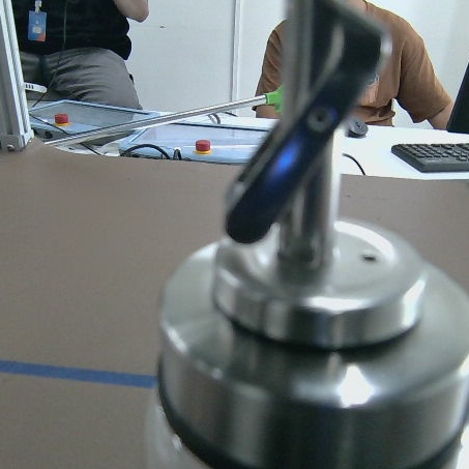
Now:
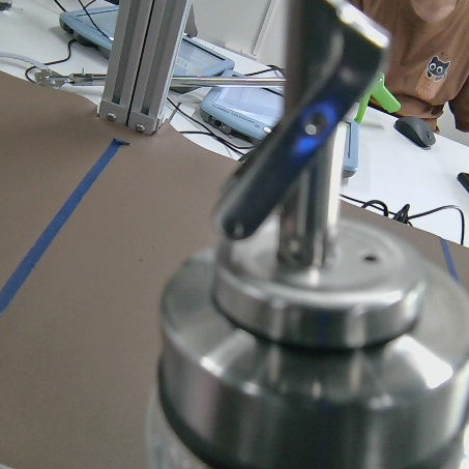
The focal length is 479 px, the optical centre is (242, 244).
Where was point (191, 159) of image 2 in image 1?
[56, 161]
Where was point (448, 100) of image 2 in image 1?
[394, 98]
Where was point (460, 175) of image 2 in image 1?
[393, 148]
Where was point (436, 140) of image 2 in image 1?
[369, 128]
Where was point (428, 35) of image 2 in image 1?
hidden
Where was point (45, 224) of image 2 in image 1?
out of view
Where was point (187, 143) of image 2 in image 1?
[58, 152]
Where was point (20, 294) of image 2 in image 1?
out of view
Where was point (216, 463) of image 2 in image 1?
moved
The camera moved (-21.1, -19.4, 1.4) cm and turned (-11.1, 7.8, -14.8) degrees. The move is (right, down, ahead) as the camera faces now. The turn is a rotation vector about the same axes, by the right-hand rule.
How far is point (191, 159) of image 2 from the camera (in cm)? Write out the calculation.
Same point in image 1: (56, 161)
Lens distortion: small
Corrected for the turn = (56, 161) rotated by (11.1, -7.8, 14.8) degrees = (6, -9)
Disparity in x = 6 − 191 = -185 px
Pixels from centre = 6 − 242 = -236 px
Depth = (focal length × move right − pixels from centre × move ahead) / disparity = (479 × (-21.1) − (-236) × 1.4) / (-185) = (-10106.9 − (-330.4)) / (-185) = -9776.5 / (-185) = 52.8 cm
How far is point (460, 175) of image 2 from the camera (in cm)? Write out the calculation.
Same point in image 1: (393, 148)
Lens distortion: small
Corrected for the turn = (393, 148) rotated by (11.1, -7.8, 14.8) degrees = (362, 88)
Disparity in x = 362 − 460 = -98 px
Pixels from centre = 362 − 242 = 120 px
Depth = (focal length × move right − pixels from centre × move ahead) / disparity = (479 × (-21.1) − 120 × 1.4) / (-98) = (-10106.9 − 168) / (-98) = -10274.9 / (-98) = 104.8 cm
